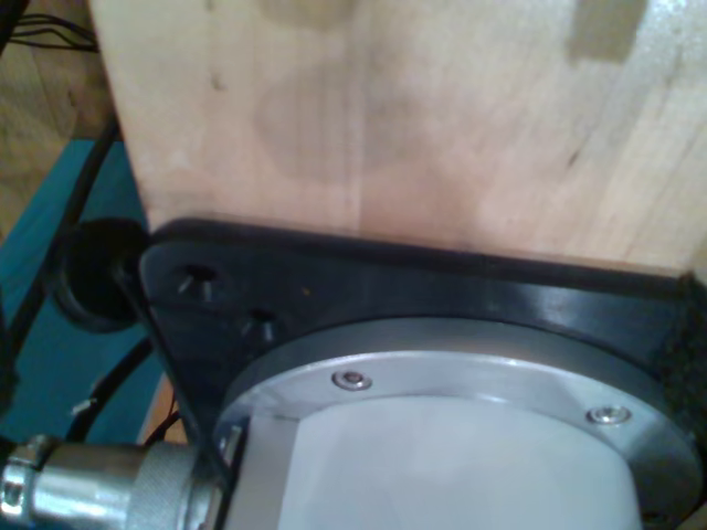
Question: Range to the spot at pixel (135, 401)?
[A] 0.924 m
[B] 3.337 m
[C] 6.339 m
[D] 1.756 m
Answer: [A] 0.924 m

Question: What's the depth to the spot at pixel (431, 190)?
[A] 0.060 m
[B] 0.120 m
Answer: [B] 0.120 m

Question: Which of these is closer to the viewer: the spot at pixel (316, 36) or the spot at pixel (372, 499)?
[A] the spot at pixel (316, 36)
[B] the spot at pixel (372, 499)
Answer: [A] the spot at pixel (316, 36)

